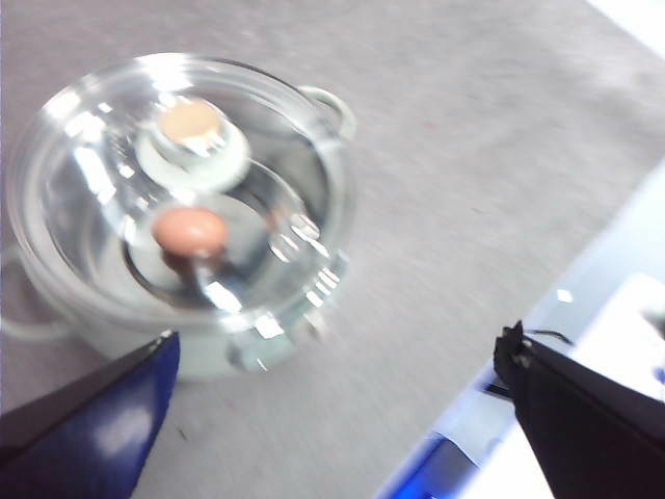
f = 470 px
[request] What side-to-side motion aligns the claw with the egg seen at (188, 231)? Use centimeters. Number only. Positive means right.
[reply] -10.5
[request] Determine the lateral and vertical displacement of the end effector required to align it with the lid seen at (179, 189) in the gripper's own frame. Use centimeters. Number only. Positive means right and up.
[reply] -10.6, +0.0
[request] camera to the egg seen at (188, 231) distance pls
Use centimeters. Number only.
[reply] 32.7
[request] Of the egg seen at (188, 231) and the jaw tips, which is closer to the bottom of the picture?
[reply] the jaw tips
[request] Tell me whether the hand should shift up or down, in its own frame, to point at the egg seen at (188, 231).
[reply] down
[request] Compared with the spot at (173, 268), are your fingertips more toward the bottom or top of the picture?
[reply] bottom
